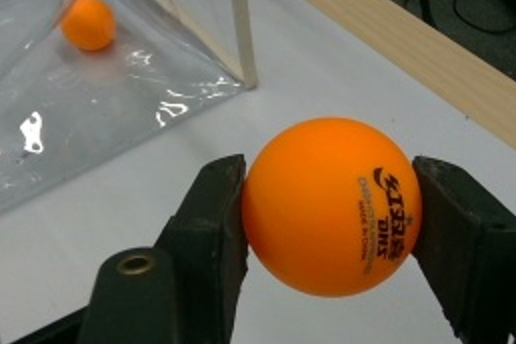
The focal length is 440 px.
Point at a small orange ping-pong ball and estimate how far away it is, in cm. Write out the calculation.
Pixel: (89, 25)
Edges: (78, 47), (101, 1)
Apparent size = sqrt((101 - 78)^2 + (47 - 1)^2) = 51 px
True size: about 3.9 cm
Distance = focal length * true size / apparent size = 440 * 3.9 / 51 = 33.6 cm
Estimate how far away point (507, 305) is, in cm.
7.1
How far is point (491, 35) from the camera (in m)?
1.45
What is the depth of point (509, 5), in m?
1.56
